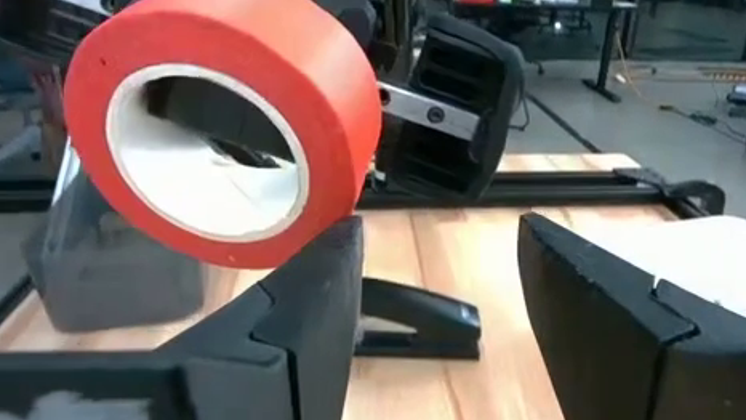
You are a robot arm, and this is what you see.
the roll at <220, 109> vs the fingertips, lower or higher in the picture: higher
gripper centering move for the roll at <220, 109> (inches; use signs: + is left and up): 2.0, 0.9
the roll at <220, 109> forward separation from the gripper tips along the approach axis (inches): 0.7
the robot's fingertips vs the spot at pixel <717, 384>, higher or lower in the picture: higher
